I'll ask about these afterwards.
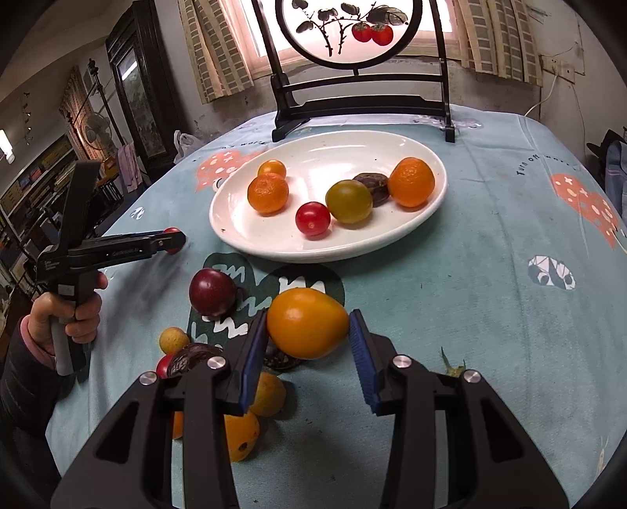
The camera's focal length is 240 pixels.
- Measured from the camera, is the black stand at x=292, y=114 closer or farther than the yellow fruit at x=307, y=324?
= farther
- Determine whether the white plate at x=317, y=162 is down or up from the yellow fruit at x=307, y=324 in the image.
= up
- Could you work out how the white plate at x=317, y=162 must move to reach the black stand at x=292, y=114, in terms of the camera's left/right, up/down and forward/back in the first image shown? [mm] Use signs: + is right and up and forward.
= (-49, 184, 148)
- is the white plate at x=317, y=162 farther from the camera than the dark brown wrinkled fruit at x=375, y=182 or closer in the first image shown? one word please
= farther
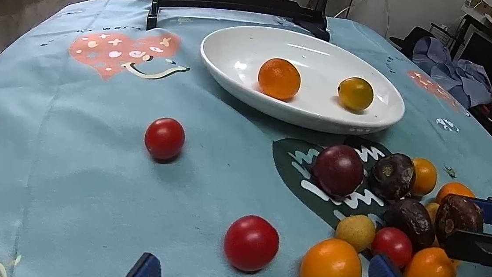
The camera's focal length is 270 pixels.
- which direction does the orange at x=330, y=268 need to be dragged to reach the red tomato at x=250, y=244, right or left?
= left
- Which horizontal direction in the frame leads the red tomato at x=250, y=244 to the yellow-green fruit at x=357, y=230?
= right
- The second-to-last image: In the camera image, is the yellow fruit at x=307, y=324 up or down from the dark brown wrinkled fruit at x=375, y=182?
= down
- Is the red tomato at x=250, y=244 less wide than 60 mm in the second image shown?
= Yes
